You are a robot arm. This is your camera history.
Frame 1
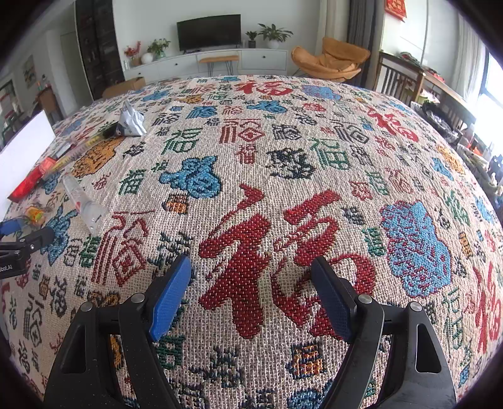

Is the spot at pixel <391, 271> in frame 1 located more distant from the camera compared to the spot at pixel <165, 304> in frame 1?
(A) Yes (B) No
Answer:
A
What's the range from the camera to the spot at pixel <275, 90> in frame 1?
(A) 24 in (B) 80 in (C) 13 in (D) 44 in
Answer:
C
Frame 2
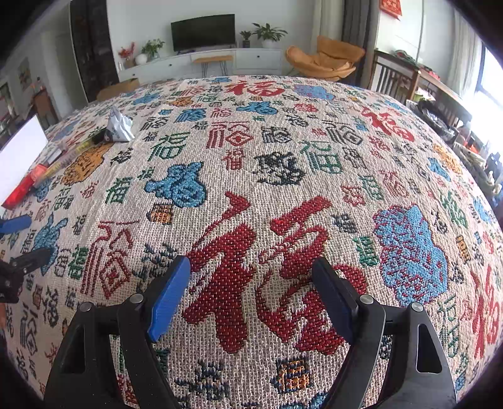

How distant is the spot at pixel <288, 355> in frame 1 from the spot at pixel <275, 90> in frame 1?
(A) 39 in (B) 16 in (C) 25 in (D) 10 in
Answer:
B
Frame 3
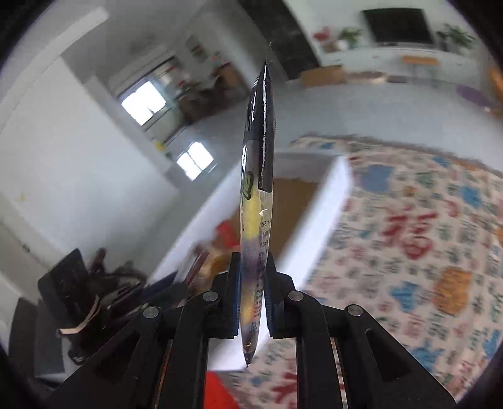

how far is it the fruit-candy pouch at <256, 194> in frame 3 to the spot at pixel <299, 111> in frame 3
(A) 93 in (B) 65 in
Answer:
A
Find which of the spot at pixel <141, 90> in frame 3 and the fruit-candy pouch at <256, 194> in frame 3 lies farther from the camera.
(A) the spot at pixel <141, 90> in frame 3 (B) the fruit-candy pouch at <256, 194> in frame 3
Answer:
A
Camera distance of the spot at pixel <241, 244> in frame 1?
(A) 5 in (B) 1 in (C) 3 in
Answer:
A
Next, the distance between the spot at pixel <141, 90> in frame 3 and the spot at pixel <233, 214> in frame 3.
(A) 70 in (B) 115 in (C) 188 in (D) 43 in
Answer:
C
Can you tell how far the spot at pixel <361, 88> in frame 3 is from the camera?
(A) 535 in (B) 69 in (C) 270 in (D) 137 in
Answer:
B
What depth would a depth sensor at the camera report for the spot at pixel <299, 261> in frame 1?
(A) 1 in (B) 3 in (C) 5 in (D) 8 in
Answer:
C
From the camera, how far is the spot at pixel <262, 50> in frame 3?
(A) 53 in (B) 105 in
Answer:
B
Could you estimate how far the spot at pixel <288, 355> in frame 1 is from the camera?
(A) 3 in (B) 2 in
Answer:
A
